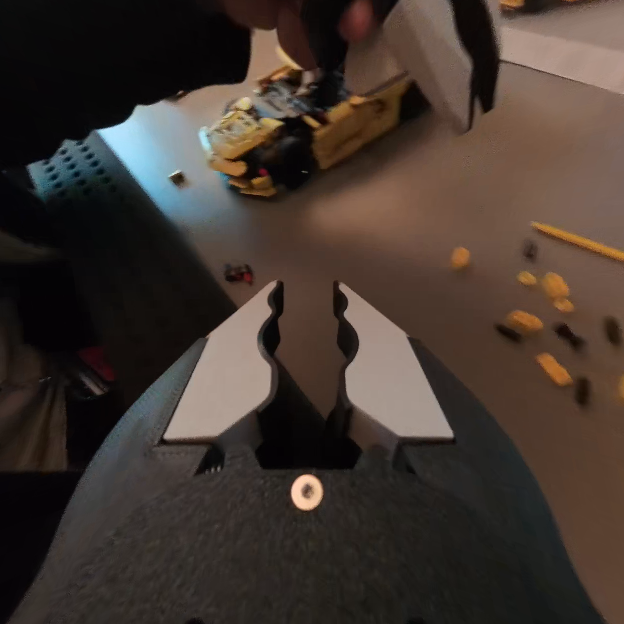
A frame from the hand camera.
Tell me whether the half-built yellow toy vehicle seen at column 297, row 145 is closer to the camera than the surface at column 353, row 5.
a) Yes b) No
b
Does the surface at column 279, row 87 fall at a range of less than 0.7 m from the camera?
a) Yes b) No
a
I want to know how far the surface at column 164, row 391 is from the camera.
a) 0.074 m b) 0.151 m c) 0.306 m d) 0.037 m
a
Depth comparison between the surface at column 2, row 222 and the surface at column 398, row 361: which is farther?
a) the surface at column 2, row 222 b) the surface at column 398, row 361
a
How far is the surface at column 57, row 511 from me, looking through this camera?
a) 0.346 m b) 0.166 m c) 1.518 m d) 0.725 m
b
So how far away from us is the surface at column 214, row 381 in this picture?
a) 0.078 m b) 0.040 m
a
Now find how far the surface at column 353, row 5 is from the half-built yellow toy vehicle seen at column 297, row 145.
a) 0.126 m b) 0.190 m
a
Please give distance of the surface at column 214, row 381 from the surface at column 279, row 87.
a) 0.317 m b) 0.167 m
a
